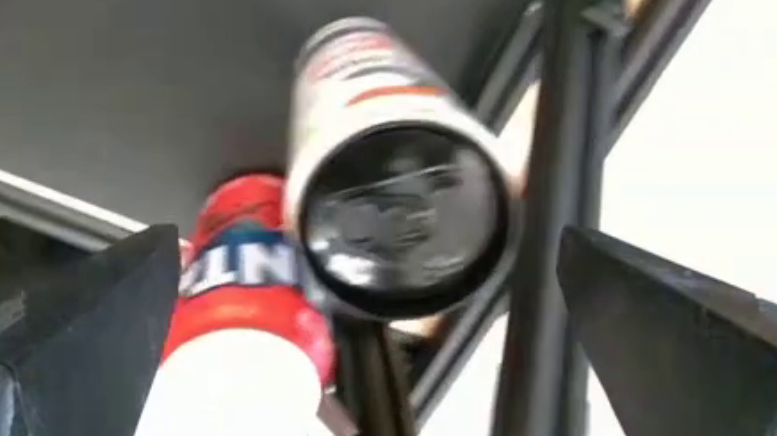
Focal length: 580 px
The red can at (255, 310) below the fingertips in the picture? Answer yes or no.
Yes.
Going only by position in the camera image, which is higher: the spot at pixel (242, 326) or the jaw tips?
In the camera image, the jaw tips appear higher than the spot at pixel (242, 326).
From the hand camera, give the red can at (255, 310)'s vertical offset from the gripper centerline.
Target offset 6.4 cm down.
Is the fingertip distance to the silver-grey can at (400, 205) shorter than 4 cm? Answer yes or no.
No.
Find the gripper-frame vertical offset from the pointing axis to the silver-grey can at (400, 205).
Shift 2.6 cm down.
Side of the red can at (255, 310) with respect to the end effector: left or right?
Left!
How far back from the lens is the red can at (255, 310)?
It's 19.6 cm away.
